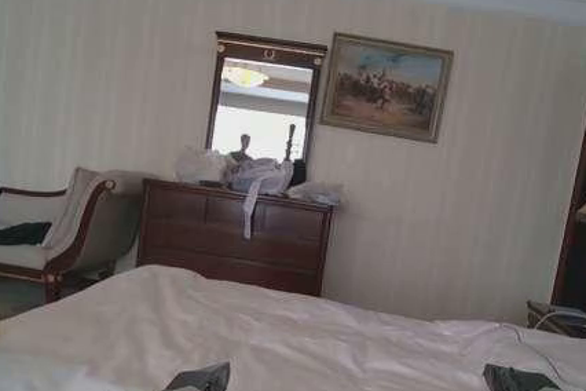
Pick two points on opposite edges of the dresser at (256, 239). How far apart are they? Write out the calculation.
Real span: about 114.6 cm
Edge pixels: (141, 222), (325, 250)
Span in the image = sqrt((325 - 141)^2 + (250 - 222)^2) = 186 px
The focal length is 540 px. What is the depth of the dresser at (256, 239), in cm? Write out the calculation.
Depth = focal length * real span / span in the image = 540 * 114.6 / 186 = 332.7 cm
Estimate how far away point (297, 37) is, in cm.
364.4
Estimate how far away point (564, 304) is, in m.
3.597
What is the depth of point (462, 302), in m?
3.789
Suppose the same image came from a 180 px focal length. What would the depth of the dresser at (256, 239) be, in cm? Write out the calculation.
Depth = focal length * real span / span in the image = 180 * 114.6 / 186 = 110.9 cm
